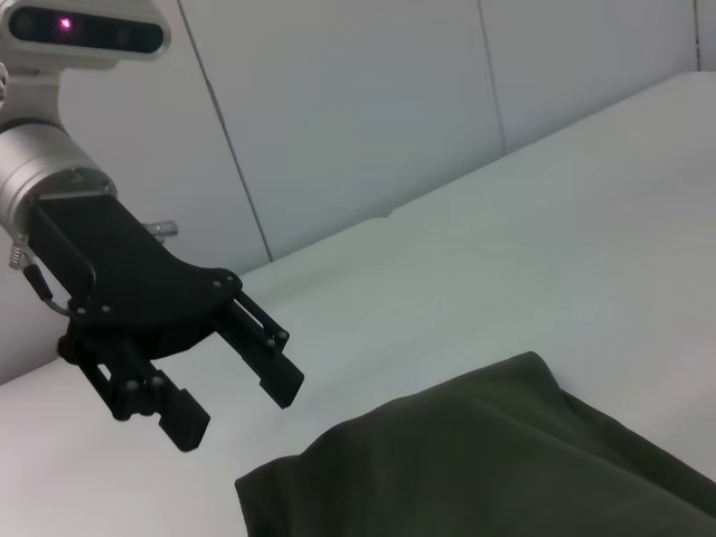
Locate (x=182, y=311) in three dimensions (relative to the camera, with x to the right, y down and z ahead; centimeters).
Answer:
(-8.8, 2.0, 32.7)

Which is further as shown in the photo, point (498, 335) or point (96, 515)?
point (498, 335)

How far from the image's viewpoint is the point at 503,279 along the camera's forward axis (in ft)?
2.09

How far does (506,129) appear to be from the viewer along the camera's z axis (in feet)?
3.20

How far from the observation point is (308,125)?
2.785 feet

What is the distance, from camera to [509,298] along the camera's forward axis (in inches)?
23.73

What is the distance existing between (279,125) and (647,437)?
0.58 m

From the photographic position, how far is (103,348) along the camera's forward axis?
315mm

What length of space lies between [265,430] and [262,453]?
0.091 ft

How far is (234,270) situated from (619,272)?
469mm

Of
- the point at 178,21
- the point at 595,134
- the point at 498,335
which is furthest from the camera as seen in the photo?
the point at 595,134

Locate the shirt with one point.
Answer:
(503, 459)

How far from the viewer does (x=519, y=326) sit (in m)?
0.56

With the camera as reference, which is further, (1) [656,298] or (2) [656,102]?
(2) [656,102]

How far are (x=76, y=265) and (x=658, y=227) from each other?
526mm

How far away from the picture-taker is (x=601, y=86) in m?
1.03

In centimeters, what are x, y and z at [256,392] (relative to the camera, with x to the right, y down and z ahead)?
(-9.3, 10.4, 58.2)

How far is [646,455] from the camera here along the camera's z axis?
1.304 ft
